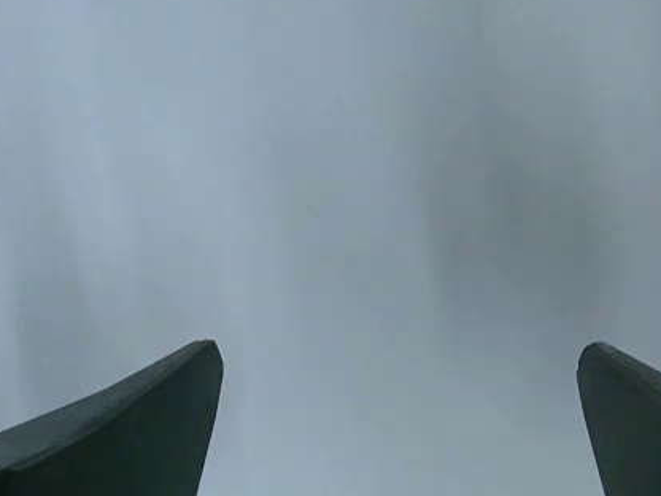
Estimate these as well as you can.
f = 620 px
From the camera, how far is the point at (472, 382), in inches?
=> 11.7 inches
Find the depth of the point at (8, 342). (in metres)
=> 0.475 metres
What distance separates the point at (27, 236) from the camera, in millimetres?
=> 460 millimetres
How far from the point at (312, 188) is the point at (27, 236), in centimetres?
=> 23.4 centimetres
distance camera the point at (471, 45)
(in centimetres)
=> 29.5 centimetres
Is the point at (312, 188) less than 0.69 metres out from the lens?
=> yes
